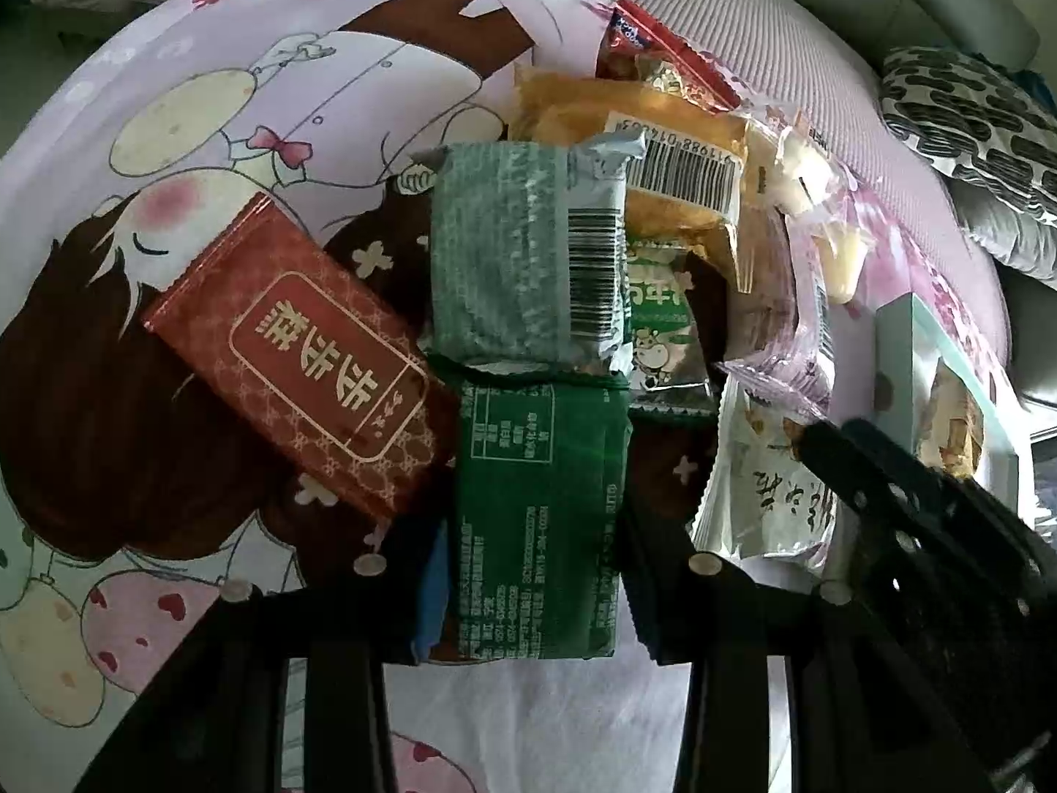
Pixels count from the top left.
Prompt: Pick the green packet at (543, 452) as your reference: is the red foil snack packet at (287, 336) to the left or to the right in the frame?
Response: left

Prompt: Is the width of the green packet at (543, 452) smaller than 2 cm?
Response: nope

